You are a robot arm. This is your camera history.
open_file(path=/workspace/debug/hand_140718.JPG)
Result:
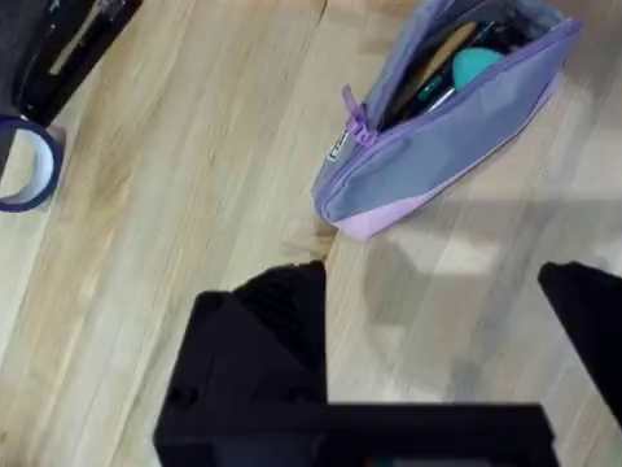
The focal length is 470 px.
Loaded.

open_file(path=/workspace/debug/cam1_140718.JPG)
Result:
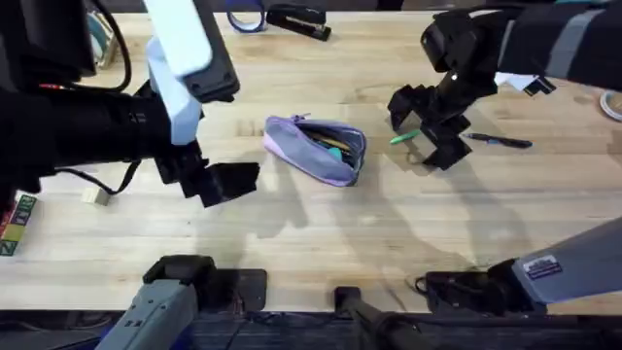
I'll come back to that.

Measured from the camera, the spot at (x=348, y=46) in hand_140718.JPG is 0.424 m away.
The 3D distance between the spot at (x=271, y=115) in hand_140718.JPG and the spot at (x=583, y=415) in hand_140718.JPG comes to 0.362 m.
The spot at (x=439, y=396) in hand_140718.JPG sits 0.386 m from the camera.
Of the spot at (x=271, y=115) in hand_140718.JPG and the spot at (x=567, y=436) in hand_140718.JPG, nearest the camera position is the spot at (x=567, y=436) in hand_140718.JPG.
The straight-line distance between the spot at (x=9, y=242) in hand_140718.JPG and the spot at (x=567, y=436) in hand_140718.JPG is 0.601 m.
